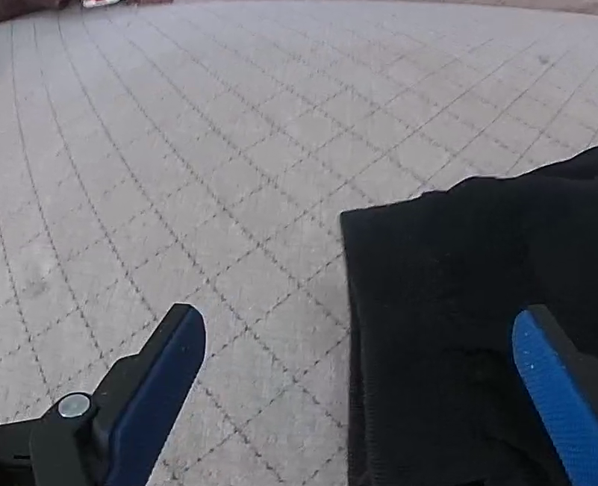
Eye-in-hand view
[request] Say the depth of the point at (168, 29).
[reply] approximately 451 mm
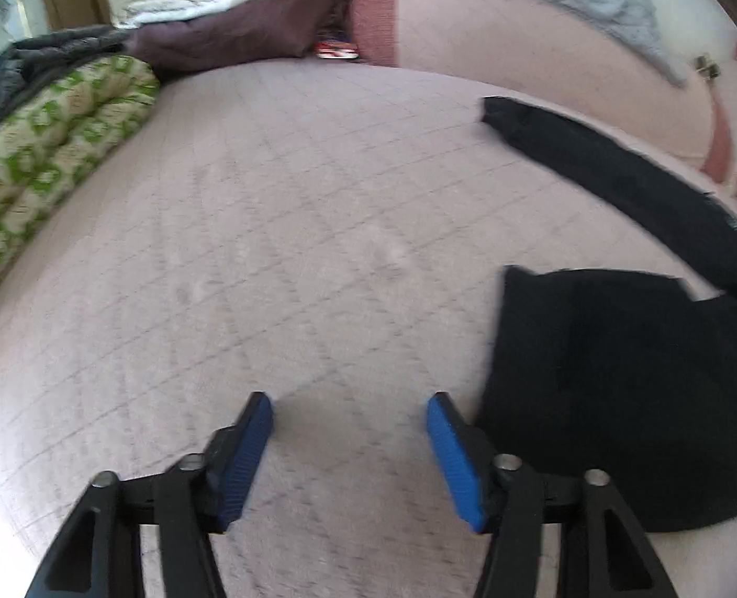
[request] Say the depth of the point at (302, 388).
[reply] approximately 130 mm
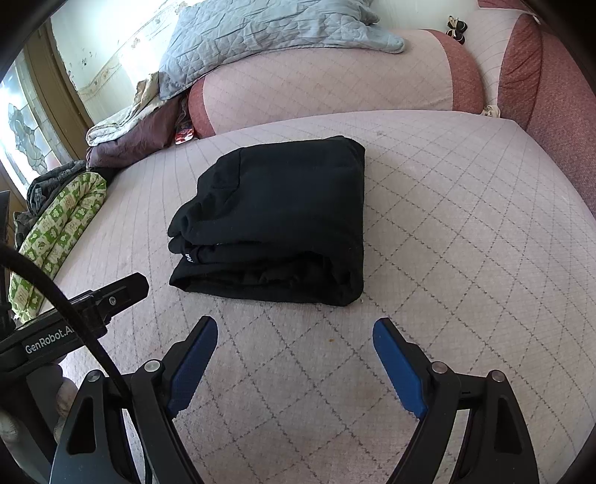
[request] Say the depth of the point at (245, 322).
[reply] approximately 176 mm
